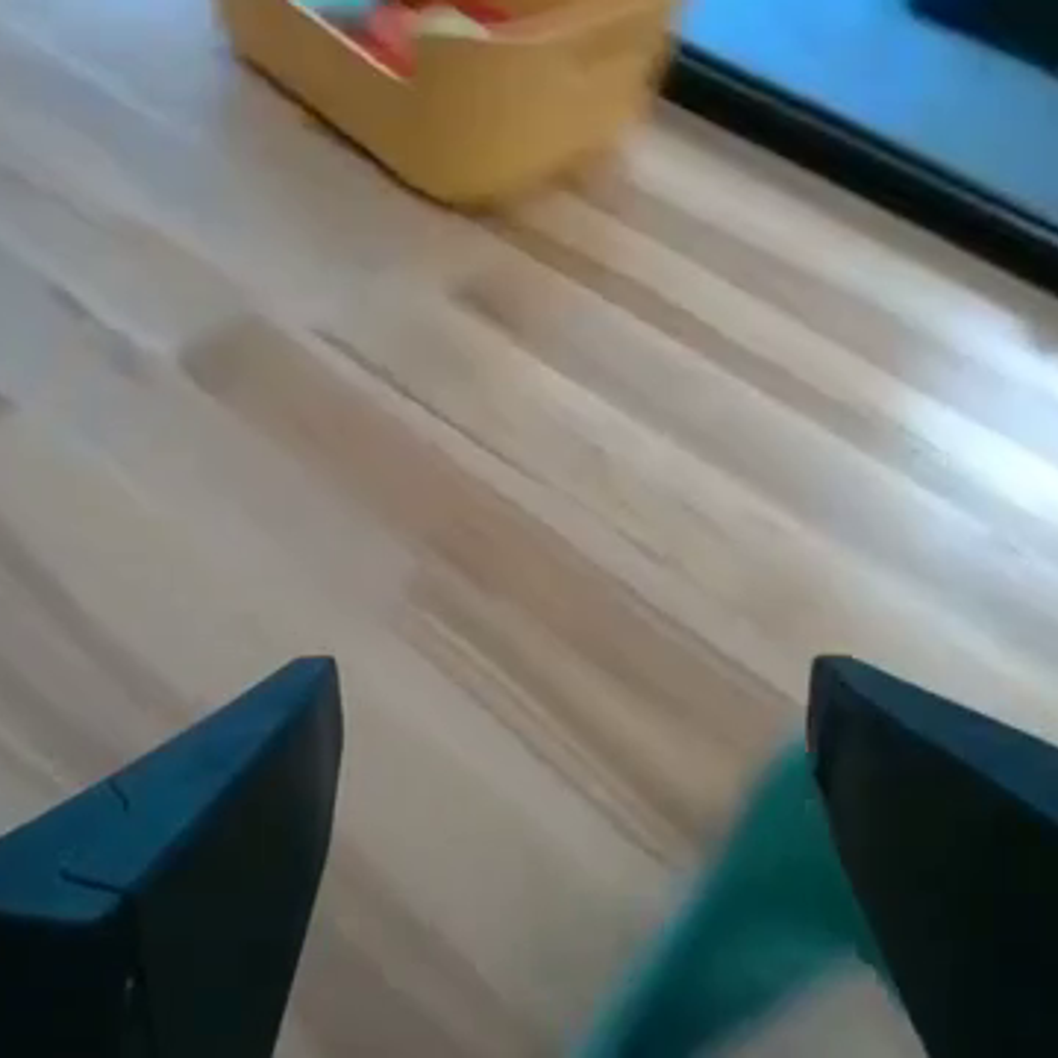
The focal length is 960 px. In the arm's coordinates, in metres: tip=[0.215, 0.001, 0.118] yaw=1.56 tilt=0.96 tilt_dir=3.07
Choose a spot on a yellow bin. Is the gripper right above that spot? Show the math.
Yellow bin: at (512, 101)
Spot straight below the gripper: (486, 947)
Offset right in the image ≈ 0.005 m
Offset up in the image ≈ 0.279 m
Image right, in the arm's axes = (cos(yaw), sin(yaw)) = (cos(1.56), sin(1.56)) = (0.011, 1.000)
Image up, in the arm's axes = (-sin(yaw), cos(yaw)) = (-1.000, 0.011)
Move = offset right × image right + offset up × image up = 0.005 × (0.011, 1.000) + 0.279 × (-1.000, 0.011) = (-0.279, 0.008) m
Target = tip + move = (0.215, 0.001) + (-0.279, 0.008) = (-0.064, 0.009) m
Length of the move = √((-0.279)² + 0.008²) = 0.279 m
Lined up (within 0.02 m)? 0.279 ≥ 0.02, so no
